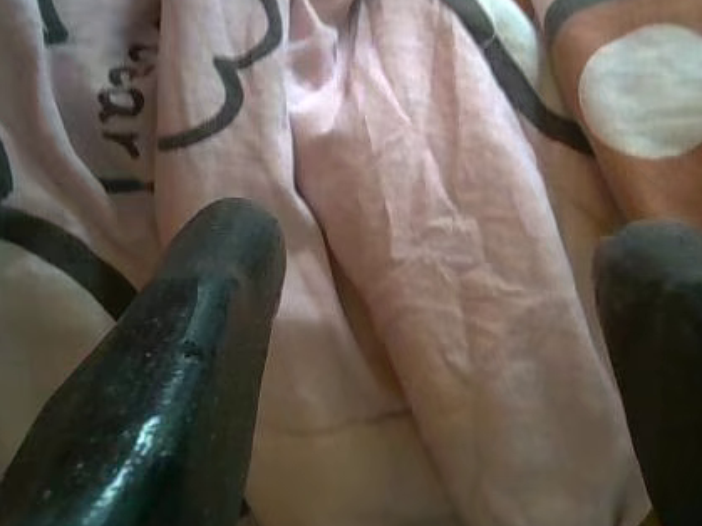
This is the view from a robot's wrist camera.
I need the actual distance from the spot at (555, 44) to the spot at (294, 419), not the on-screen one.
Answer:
Somewhere around 139 mm.
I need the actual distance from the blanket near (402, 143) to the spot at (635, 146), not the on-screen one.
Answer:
Somewhere around 65 mm.
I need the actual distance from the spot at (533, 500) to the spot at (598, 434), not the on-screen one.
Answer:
Somewhere around 26 mm.
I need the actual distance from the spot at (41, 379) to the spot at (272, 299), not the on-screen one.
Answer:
Somewhere around 133 mm.
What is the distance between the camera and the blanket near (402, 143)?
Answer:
193 mm.
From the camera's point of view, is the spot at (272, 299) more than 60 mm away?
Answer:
Yes
